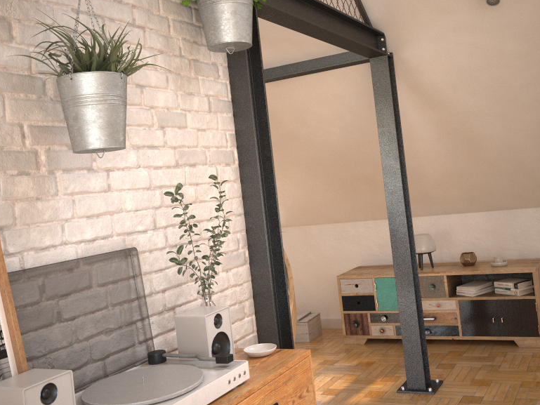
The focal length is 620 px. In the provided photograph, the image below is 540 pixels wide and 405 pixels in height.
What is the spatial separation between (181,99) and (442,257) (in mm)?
4150

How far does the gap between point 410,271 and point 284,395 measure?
2.54 m

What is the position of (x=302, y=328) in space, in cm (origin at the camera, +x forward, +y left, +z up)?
(608, -32, -121)

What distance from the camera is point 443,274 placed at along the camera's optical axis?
209 inches

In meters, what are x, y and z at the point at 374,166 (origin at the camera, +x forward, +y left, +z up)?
(5.49, -0.93, 0.32)

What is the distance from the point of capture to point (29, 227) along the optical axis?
5.71 ft

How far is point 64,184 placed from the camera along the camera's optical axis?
185cm

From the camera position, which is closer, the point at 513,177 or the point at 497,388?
the point at 497,388

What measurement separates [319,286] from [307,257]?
1.05ft

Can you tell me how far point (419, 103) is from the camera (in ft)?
15.5

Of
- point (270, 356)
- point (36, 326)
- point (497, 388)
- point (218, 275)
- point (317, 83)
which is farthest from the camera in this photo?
point (317, 83)

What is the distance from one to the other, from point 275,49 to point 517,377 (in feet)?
9.62

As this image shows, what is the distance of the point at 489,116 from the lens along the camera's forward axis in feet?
15.3

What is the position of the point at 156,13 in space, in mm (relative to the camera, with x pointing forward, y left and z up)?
(2276, 417, 693)

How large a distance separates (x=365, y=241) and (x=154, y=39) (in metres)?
4.36

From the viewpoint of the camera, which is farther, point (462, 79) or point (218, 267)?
point (462, 79)

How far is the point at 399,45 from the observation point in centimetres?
429

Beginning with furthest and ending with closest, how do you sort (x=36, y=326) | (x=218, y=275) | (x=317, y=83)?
1. (x=317, y=83)
2. (x=218, y=275)
3. (x=36, y=326)

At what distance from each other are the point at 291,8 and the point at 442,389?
280 centimetres

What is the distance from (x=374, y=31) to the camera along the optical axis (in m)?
4.13

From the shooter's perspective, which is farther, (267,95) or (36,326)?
(267,95)

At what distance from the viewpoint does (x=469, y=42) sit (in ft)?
13.5

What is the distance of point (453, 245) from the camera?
19.1ft
